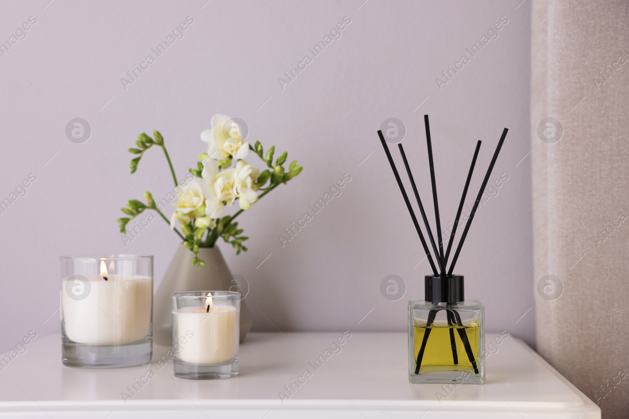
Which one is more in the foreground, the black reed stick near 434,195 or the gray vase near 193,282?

black reed stick

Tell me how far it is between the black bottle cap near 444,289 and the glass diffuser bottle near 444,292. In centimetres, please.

0.3

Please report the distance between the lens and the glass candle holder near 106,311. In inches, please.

27.0

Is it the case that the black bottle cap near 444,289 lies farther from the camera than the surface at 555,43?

No

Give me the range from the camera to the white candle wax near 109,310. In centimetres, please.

68.7

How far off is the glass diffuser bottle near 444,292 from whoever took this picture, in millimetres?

639

